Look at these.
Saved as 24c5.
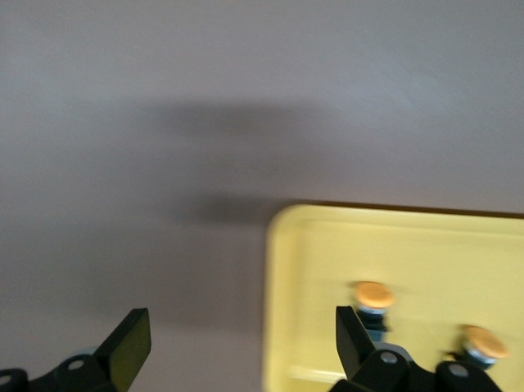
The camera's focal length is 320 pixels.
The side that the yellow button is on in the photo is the right.
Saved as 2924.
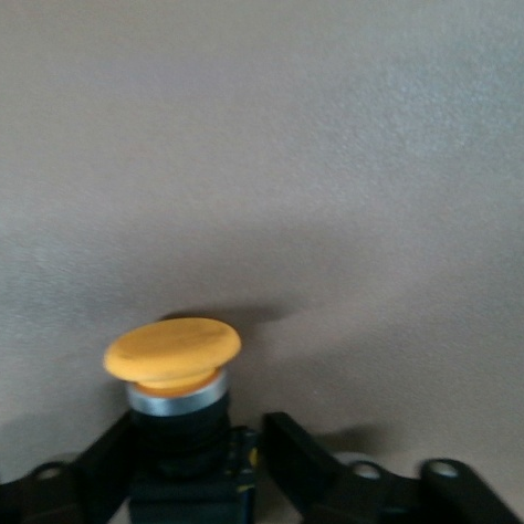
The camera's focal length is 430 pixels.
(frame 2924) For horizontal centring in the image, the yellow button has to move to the right.
